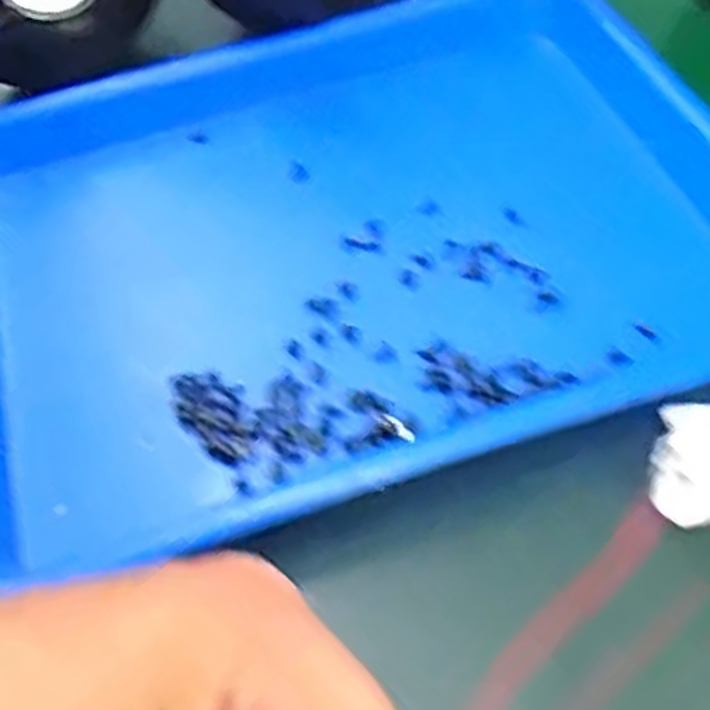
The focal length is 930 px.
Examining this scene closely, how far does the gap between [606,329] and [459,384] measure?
62mm

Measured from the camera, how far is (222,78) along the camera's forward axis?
0.435 metres

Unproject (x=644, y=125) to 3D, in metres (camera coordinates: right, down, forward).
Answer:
(0.127, -0.101, 0.402)

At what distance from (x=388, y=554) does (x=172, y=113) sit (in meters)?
0.239

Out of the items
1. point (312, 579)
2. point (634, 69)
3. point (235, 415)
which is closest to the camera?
point (312, 579)

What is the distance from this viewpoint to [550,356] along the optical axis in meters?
0.352

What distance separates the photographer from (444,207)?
40.2 centimetres

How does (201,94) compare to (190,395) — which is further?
(201,94)

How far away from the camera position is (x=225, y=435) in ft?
1.129

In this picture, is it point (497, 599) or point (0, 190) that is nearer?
point (497, 599)

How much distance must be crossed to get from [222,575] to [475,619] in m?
0.185

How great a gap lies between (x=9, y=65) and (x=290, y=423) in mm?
240

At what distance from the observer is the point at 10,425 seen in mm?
356

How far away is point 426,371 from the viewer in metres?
0.353

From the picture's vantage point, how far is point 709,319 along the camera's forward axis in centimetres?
34.8

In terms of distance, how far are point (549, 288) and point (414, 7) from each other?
0.579ft

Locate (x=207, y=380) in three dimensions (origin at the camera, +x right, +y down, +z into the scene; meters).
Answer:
(-0.056, 0.009, 0.355)

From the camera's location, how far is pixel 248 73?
436 millimetres

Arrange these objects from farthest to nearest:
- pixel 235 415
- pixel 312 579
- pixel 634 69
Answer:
1. pixel 634 69
2. pixel 235 415
3. pixel 312 579

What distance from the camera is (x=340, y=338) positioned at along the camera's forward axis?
14.43 inches

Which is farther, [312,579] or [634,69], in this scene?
[634,69]

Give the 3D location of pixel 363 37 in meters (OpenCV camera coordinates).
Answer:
(0.004, -0.157, 0.446)

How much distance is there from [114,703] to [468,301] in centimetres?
24.9
